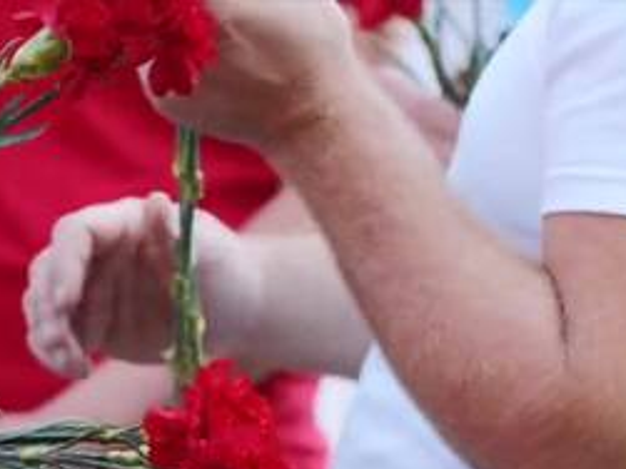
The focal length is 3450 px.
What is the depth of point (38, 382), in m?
2.361
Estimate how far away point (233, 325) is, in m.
2.152
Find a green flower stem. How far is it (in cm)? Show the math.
Position in the image: (188, 265)
Edge pixels: (180, 392), (188, 128)
Size in the image = √((188 - 180)² + (392 - 128)²) = 264 px
Physical size ≈ 15.0 cm
Distance = focal length × physical size / size in the image = 3450 × 15.0 / 264 = 196.0 cm
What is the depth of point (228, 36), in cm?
173.0
